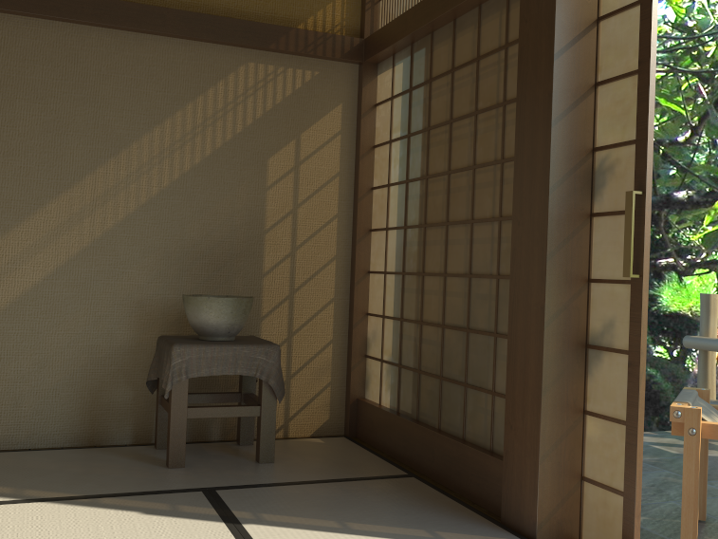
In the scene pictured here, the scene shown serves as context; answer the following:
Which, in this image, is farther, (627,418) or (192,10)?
(192,10)

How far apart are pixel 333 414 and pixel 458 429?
1.31m

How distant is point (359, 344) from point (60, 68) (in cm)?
223

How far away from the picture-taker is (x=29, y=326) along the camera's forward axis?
445cm

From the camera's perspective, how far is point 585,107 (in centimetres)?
314

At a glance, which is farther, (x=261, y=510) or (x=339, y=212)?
(x=339, y=212)

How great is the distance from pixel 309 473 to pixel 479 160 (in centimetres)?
168

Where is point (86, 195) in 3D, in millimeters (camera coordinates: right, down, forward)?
(-1441, -391, 4542)

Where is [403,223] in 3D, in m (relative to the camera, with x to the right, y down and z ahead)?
(0.24, -0.25, 4.58)

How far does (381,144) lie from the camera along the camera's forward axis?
16.1 ft

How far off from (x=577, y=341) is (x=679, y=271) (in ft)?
19.9

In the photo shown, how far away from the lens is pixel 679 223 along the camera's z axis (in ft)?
28.4

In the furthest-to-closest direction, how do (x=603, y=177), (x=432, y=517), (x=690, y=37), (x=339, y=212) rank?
(x=690, y=37), (x=339, y=212), (x=432, y=517), (x=603, y=177)

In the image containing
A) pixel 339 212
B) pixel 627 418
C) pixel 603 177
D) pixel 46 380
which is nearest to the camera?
pixel 627 418

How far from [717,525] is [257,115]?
320cm

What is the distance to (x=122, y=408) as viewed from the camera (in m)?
4.62

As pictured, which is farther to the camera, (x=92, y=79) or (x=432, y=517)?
(x=92, y=79)

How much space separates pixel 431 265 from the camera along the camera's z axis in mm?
4234

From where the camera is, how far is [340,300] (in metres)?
5.05

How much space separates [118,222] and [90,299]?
0.43 metres

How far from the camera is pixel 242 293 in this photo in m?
4.84

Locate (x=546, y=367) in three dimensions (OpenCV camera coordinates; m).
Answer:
(0.70, 0.36, 3.09)

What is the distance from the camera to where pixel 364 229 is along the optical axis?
502cm
